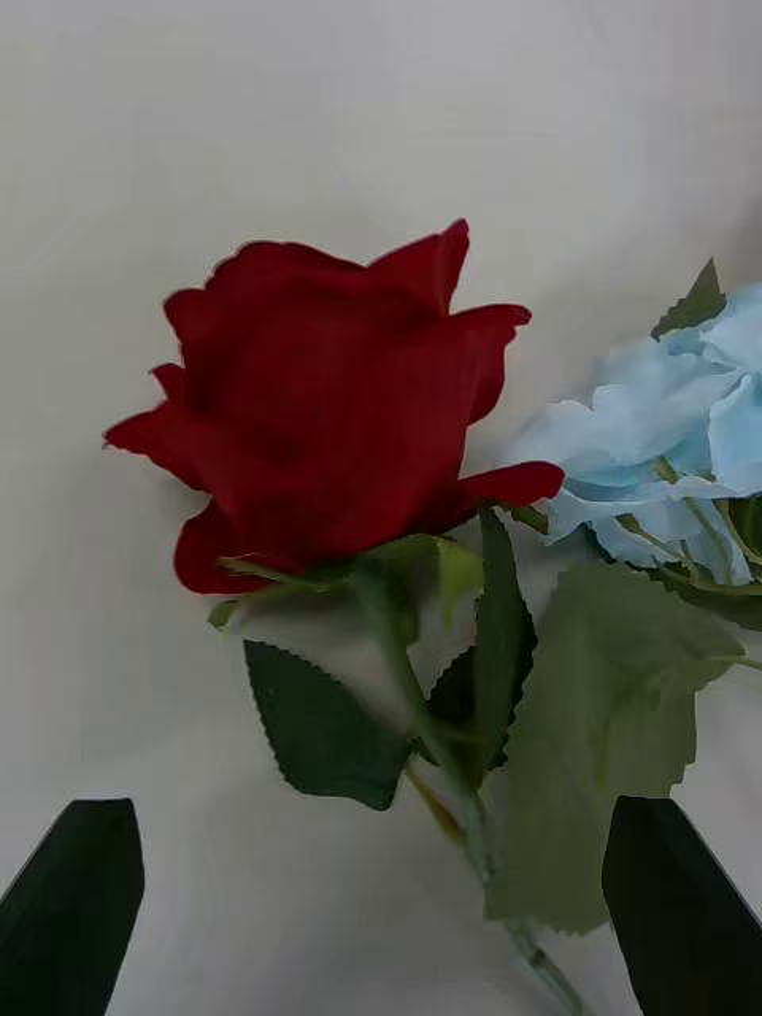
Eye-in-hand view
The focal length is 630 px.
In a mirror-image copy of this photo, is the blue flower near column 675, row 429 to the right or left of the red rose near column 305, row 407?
left
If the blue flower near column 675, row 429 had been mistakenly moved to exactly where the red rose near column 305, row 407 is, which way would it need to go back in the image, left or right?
right
